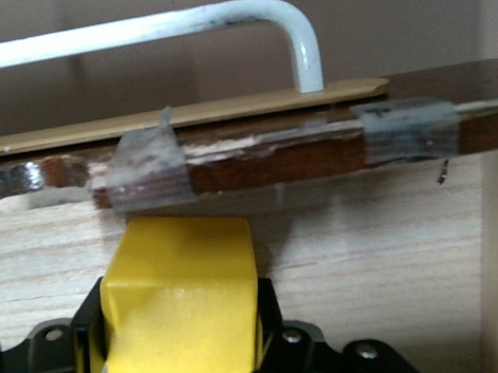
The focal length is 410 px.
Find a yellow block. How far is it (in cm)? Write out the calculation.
Pixel: (180, 281)
Endpoints: (104, 310), (256, 310)
Apparent size = 256 - 104 = 152 px
True size: about 4.8 cm
Depth = focal length * true size / apparent size = 410 * 4.8 / 152 = 12.9 cm
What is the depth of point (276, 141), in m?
0.09
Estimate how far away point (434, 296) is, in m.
0.18
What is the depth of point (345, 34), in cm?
26.5
